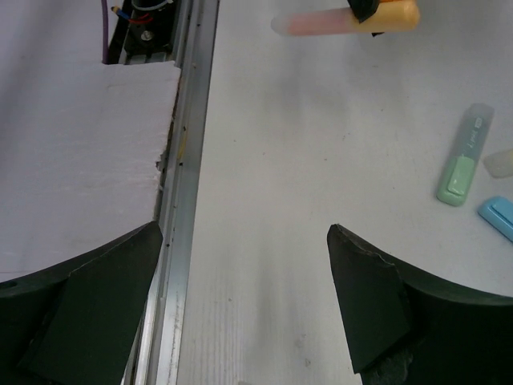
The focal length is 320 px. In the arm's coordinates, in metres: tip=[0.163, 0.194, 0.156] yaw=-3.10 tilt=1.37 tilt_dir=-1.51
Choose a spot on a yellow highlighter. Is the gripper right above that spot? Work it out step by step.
Yellow highlighter: at (396, 15)
Spot straight below the gripper: (265, 291)
Error right in the picture ≈ 0.098 m
Error up in the picture ≈ 0.148 m
Picture right, in the arm's axes = (cos(yaw), sin(yaw)) = (cos(-3.10), sin(-3.10)) = (-0.999, -0.042)
Picture up, in the arm's axes = (-sin(yaw), cos(yaw)) = (0.042, -0.999)
Move = error right × picture right + error up × picture up = 0.098 × (-0.999, -0.042) + 0.148 × (0.042, -0.999) = (-0.092, -0.152) m
Target = tip + move = (0.163, 0.194) + (-0.092, -0.152) = (0.071, 0.042) m
Distance to move = √((-0.092)² + (-0.152)²) = 0.178 m
Lined up (within 0.02 m)? 0.178 ≥ 0.02, so no
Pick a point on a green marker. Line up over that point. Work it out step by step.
Green marker: at (460, 168)
Spot straight below the gripper: (265, 291)
Error right in the picture ≈ 0.182 m
Error up in the picture ≈ 0.103 m
Picture right, in the arm's axes = (cos(yaw), sin(yaw)) = (cos(-3.10), sin(-3.10)) = (-0.999, -0.042)
Picture up, in the arm's axes = (-sin(yaw), cos(yaw)) = (0.042, -0.999)
Move = error right × picture right + error up × picture up = 0.182 × (-0.999, -0.042) + 0.103 × (0.042, -0.999) = (-0.177, -0.111) m
Target = tip + move = (0.163, 0.194) + (-0.177, -0.111) = (-0.014, 0.083) m
Distance to move = √((-0.177)² + (-0.111)²) = 0.209 m
Lined up before moving (within 0.02 m)? 0.209 ≥ 0.02, so no
